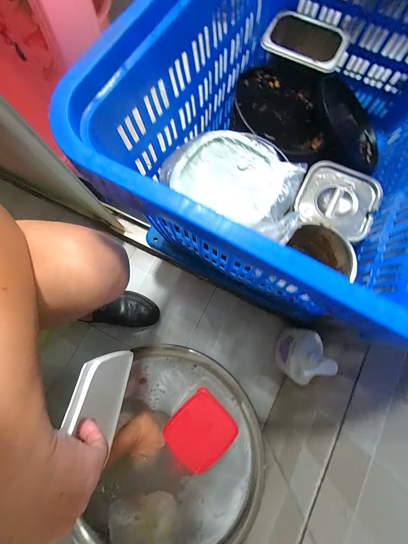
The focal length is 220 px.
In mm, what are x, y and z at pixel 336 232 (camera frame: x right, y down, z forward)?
(231, -68, 381)

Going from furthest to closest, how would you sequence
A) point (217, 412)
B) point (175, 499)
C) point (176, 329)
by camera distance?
point (176, 329)
point (175, 499)
point (217, 412)

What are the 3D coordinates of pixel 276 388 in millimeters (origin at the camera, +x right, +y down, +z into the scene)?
(204, 328, 617)

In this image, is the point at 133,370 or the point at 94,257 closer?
the point at 94,257

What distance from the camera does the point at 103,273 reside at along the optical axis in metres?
0.263

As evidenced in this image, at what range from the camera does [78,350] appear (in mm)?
663

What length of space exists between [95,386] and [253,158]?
20.17 inches

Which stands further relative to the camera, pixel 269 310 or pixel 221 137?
pixel 269 310

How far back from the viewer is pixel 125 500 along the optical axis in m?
0.480

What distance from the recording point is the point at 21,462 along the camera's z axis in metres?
0.170

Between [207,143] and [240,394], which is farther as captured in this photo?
[240,394]

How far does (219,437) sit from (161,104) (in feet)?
1.899

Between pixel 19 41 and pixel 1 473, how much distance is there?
105.9cm

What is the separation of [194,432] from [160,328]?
0.312 metres

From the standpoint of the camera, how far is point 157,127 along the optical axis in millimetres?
331

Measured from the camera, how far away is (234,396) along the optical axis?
1.667ft

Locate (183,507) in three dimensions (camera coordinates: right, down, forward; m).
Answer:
(-0.046, 0.517, 0.479)

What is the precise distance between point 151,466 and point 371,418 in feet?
1.515

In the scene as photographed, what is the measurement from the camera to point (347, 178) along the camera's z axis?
0.426 metres

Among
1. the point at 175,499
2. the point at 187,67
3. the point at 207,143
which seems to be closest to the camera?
the point at 187,67

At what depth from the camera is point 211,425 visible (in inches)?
16.85

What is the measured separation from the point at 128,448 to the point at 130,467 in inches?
2.78

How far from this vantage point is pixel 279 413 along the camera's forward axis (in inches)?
22.68
